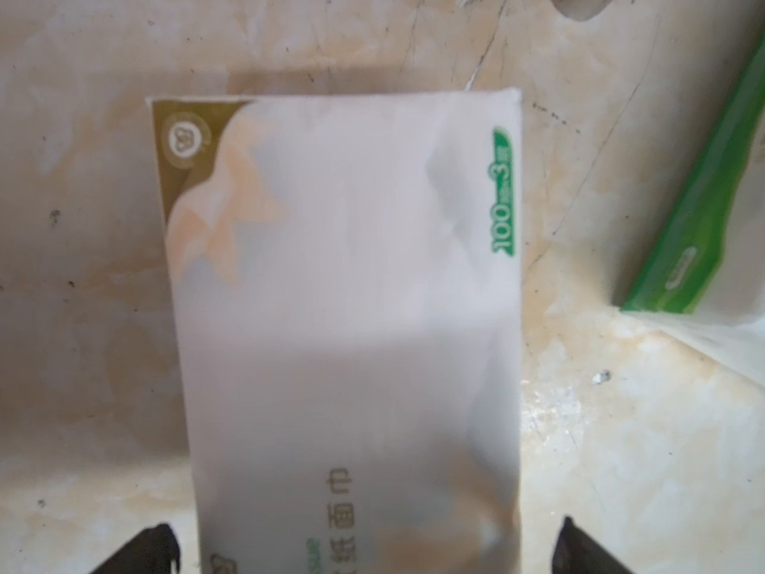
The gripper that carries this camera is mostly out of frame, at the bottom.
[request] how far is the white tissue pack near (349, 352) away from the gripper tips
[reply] Measured at the fingertips, my distance to the white tissue pack near (349, 352) is 4.4 centimeters.
